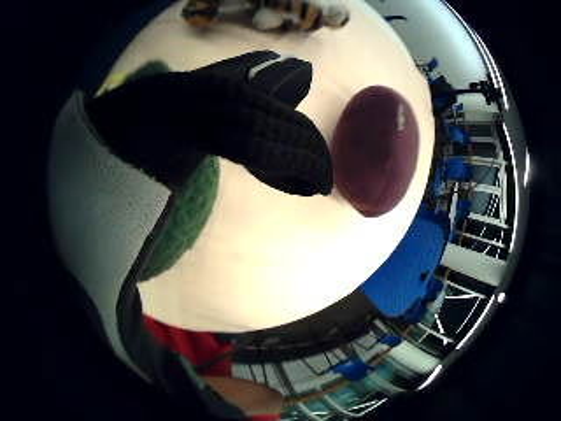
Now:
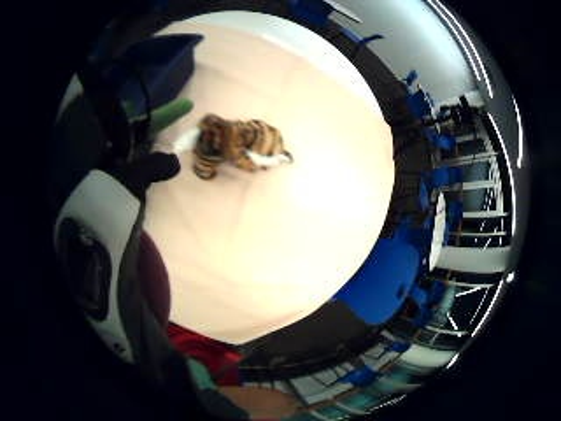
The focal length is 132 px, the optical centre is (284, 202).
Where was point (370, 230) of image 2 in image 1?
[417, 191]
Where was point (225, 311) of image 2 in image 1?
[205, 297]
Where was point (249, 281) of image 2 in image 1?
[256, 240]
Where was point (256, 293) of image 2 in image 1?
[267, 267]
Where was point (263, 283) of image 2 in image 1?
[284, 246]
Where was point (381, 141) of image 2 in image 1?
[422, 96]
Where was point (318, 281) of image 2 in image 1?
[363, 250]
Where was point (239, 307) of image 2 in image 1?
[231, 292]
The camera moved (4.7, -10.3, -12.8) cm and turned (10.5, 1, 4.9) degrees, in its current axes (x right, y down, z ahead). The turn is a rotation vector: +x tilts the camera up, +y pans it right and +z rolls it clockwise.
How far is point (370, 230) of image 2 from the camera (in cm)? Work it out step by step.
Same point in image 1: (417, 191)
Lens distortion: too large to triangulate
Depth by eye ≈ 37.3 cm
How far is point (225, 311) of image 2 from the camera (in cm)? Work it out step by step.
Same point in image 1: (205, 297)
Lens distortion: too large to triangulate
Depth by eye ≈ 22.1 cm
